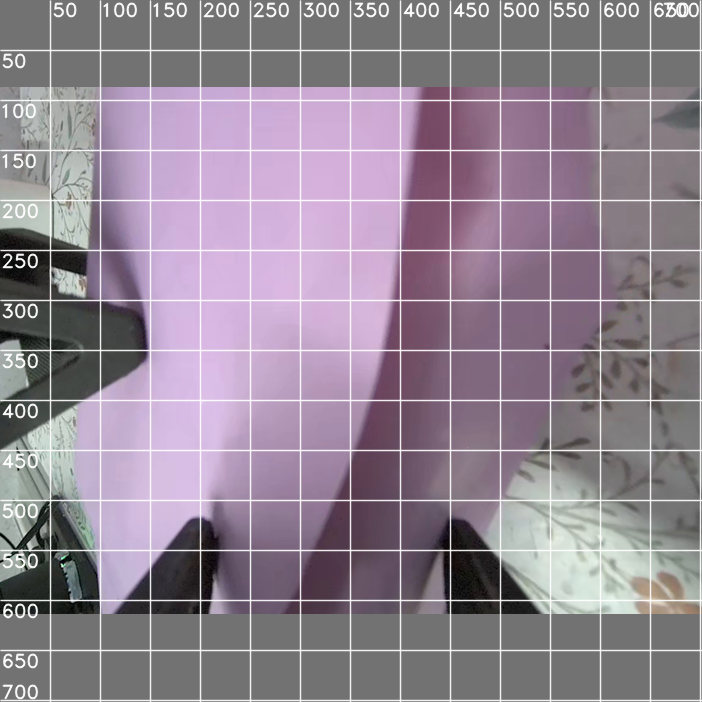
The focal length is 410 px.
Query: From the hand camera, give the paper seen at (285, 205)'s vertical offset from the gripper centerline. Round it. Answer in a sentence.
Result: In tool coordinates, the vertical delta from the gripper's pointing axis to the paper seen at (285, 205) is 7 cm up.
